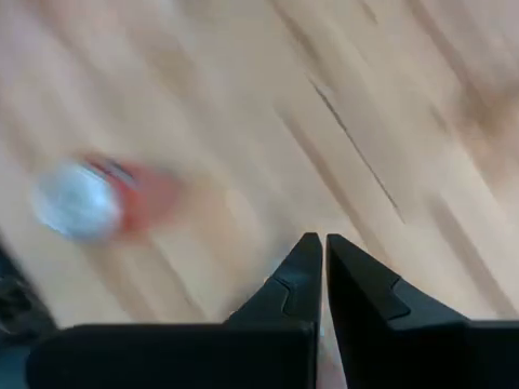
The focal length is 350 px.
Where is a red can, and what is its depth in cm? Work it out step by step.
Location: (102, 196)
Edges: (97, 238), (114, 159)
Size in pixels = sqrt((114 - 97)^2 + (238 - 159)^2) = 81 px
Actual size ≈ 5.7 cm
Distance from the camera = focal length * actual size / size in pixels = 350 * 5.7 / 81 = 24.6 cm
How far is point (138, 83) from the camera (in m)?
0.354
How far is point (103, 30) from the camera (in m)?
0.353
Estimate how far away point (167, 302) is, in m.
0.364
